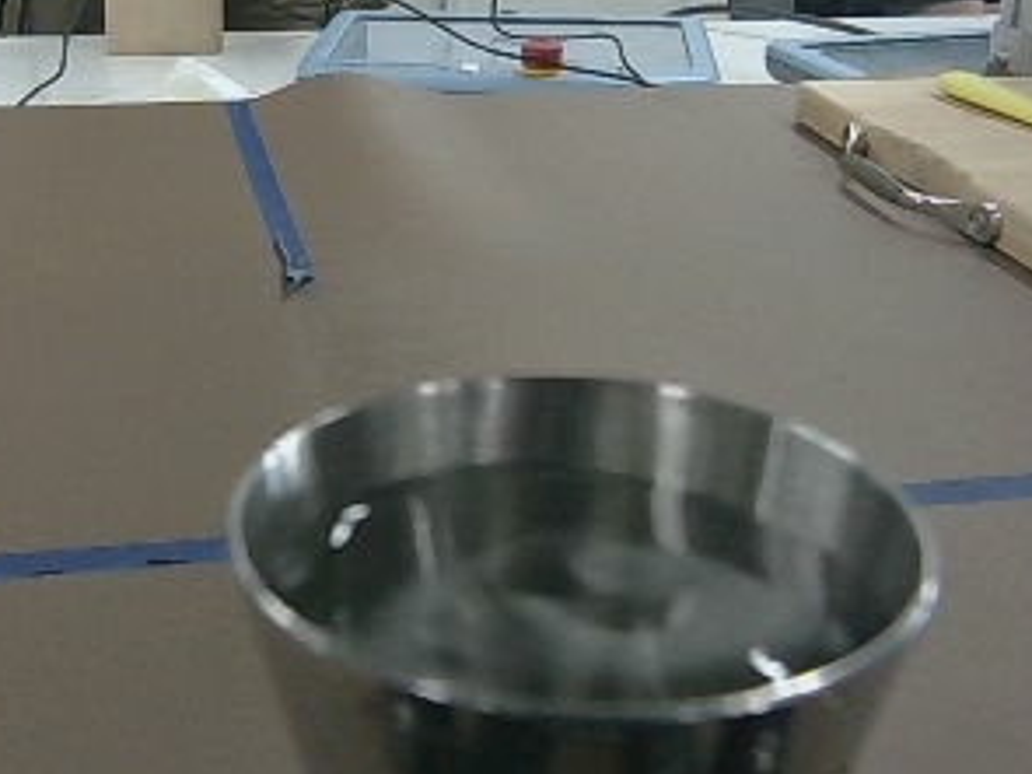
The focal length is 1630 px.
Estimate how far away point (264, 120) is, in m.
0.695
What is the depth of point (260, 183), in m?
0.604
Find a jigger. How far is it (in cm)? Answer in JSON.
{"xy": [589, 628], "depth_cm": 19.4}
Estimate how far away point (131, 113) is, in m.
0.708
